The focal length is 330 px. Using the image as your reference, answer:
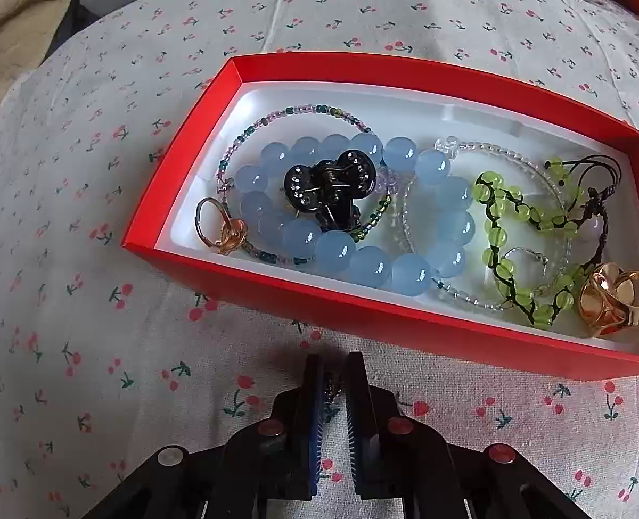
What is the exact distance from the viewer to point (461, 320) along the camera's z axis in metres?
0.067

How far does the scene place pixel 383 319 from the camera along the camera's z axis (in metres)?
0.079

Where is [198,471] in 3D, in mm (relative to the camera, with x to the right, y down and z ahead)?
(-31, 52, 65)

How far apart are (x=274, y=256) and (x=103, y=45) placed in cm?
38.0

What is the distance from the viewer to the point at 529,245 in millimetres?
91

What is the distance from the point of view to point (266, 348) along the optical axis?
0.404 feet

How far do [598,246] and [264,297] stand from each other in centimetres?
11.0

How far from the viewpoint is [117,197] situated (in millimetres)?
166

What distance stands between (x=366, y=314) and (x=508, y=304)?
43 mm

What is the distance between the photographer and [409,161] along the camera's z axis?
0.321 ft

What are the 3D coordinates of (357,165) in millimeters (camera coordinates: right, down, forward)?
(11, -27, 90)

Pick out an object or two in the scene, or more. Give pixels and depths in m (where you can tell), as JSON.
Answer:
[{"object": "black hair clip", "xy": [330, 186], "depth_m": 0.089}, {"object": "blue bead bracelet", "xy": [355, 256]}, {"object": "cherry-print bedsheet", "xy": [67, 321], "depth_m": 0.133}, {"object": "small gold ring", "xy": [220, 230]}, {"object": "chunky gold ring", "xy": [616, 299]}, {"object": "green bead bracelet", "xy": [504, 214]}]

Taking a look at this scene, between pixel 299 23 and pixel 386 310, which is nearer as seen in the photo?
pixel 386 310

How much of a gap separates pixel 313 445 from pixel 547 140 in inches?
5.14

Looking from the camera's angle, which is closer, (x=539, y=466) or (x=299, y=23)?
(x=539, y=466)

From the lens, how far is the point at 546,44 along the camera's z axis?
0.584 ft

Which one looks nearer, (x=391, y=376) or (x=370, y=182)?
(x=370, y=182)

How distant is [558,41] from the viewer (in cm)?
17.6
